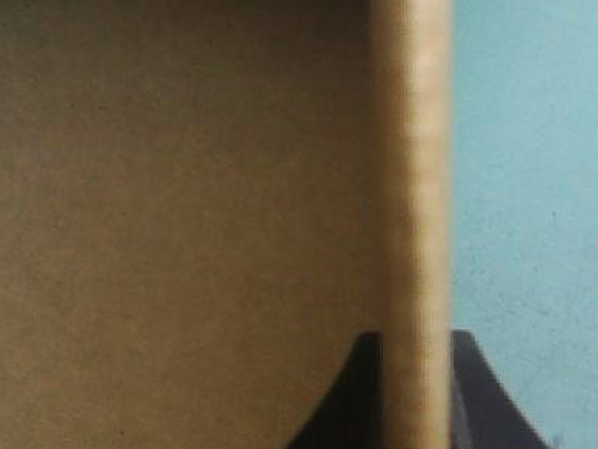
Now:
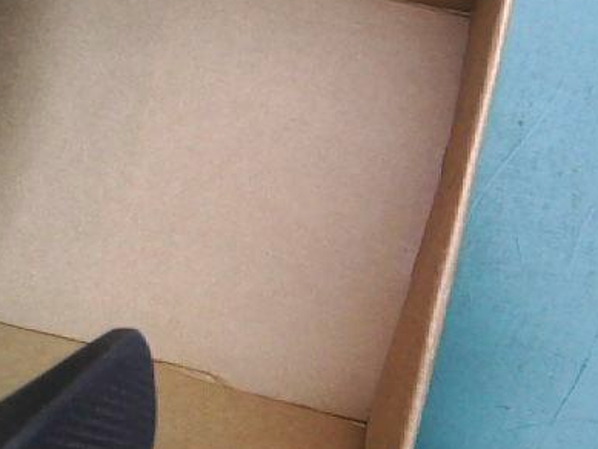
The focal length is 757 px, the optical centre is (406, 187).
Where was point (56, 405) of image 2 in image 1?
on the gripper
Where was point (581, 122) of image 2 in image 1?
[447, 304]
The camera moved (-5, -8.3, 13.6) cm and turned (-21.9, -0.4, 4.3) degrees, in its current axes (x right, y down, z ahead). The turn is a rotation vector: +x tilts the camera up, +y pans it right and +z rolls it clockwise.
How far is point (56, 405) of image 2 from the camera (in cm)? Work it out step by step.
Match in image 1: it moves with the camera, so can't triangulate
Depth ≈ 9.2 cm
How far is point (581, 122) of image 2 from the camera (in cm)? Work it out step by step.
Match in image 1: (447, 304)
Lens distortion: small
Corrected for the turn = (447, 304) rotated by (21.9, 0.4, -4.3) degrees = (451, 7)
Disparity in x = 451 - 581 = -130 px
Pixels from centre = 451 - 406 = 45 px
Depth = (focal length * move right - pixels from centre * move ahead) / disparity = (757 * (-5) - 45 * 13.6) / (-130) = (-3785 - 612) / (-130) = -4397 / (-130) = 33.8 cm
